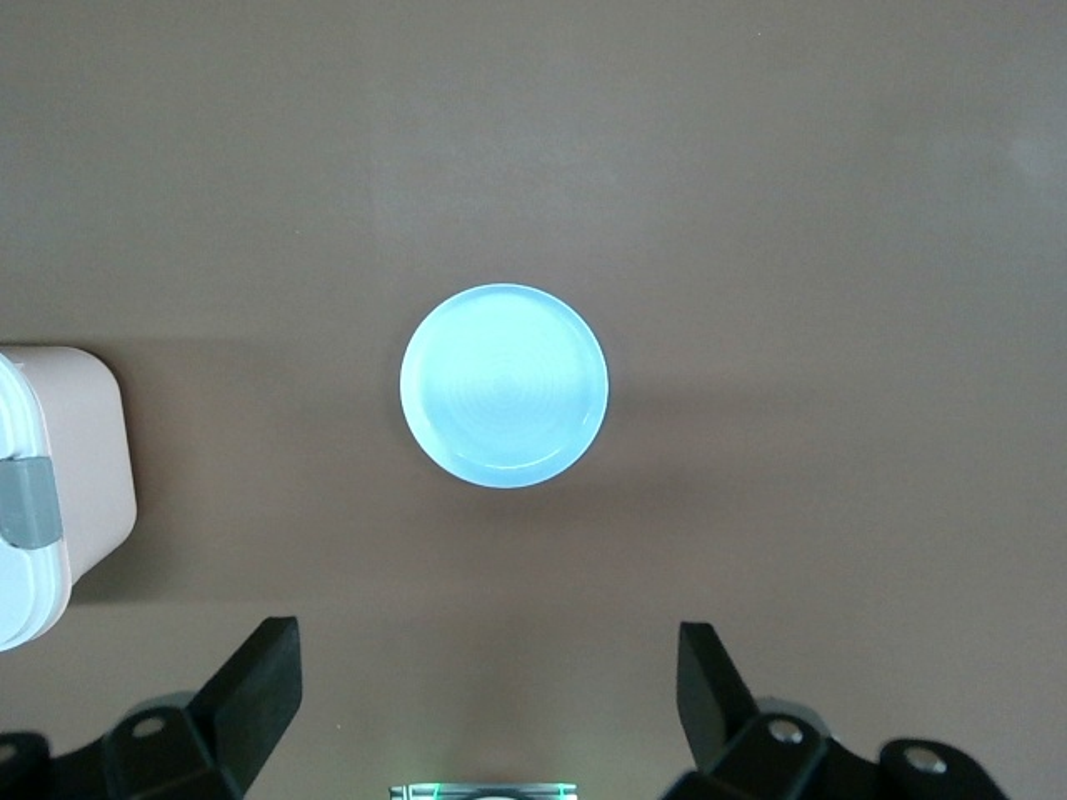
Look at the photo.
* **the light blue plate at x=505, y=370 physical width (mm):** 186
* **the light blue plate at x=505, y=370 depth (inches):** 23.1
